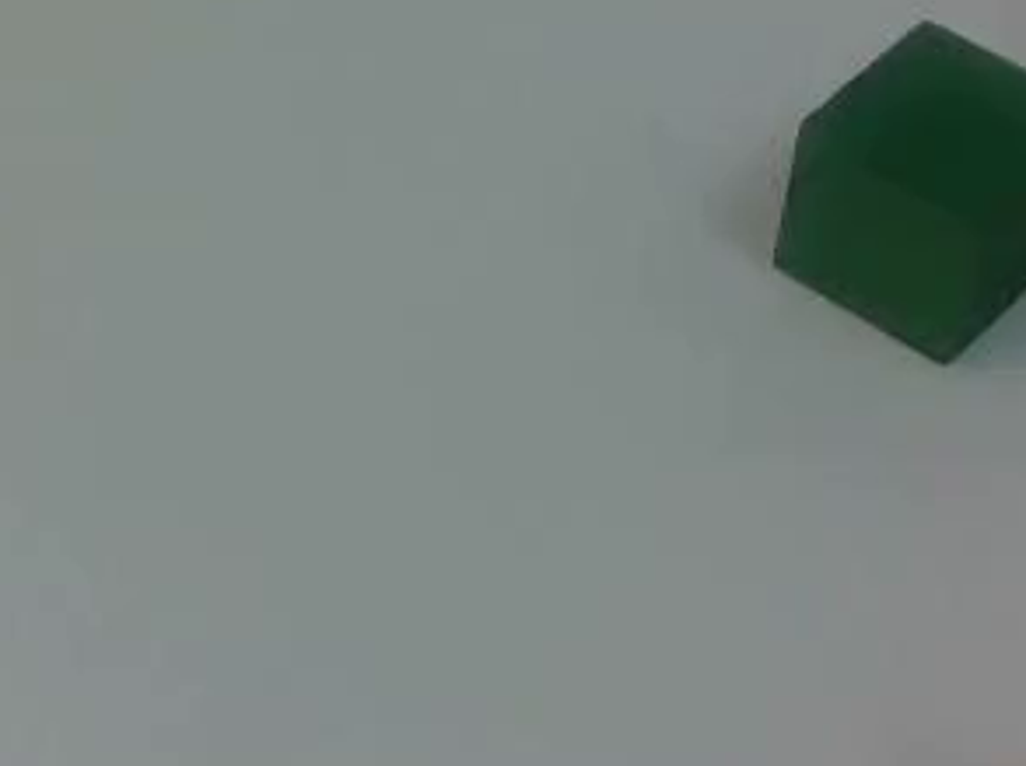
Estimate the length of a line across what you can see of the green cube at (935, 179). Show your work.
Real span ≈ 6.7 cm
Opposite edges: (863, 316), (1001, 56)
Span in pixels = √((1001 − 863)² + (316 − 56)²) = 294 px
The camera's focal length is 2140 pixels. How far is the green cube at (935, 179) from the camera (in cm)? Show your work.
Depth = focal length × real span / span in pixels = 2140 × 6.7 / 294 = 48.8 cm
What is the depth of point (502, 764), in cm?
45.0
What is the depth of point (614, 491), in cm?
49.4
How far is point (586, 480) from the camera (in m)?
0.50
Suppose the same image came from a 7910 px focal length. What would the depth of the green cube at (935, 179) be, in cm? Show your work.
Depth = focal length × real span / span in pixels = 7910 × 6.7 / 294 = 180.3 cm
